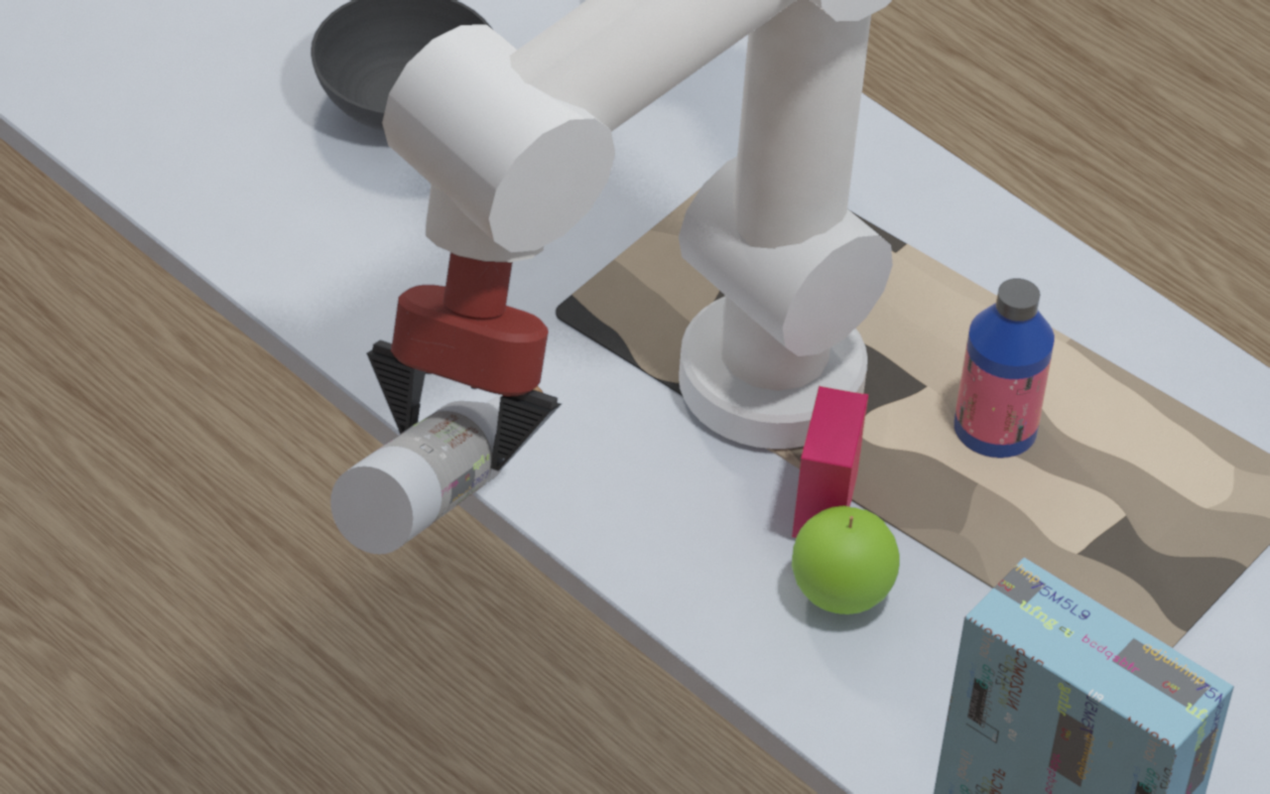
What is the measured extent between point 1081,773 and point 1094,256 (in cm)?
63.2

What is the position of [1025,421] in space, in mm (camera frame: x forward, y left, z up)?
(2599, -279, -17)

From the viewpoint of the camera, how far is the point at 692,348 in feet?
8.640

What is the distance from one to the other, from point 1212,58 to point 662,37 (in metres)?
1.992

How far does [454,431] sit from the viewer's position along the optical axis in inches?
94.50

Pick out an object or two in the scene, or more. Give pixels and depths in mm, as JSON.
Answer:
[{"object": "bottle", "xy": [417, 476], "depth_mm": 2339}]

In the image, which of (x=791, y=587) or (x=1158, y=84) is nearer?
(x=791, y=587)

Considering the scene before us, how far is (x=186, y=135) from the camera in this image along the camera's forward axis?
2819mm

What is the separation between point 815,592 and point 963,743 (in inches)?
8.35

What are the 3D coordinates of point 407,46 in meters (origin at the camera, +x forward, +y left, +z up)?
(2.882, 0.181, 0.278)

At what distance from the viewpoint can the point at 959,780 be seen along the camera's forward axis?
2337mm

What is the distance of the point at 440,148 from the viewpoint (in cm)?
231.3

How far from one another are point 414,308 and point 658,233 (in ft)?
1.370

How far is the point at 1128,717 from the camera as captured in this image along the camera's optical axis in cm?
218.7

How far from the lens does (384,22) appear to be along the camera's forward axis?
9.439ft

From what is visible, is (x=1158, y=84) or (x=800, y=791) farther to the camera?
(x=1158, y=84)

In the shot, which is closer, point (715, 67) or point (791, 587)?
point (791, 587)

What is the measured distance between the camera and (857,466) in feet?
8.481
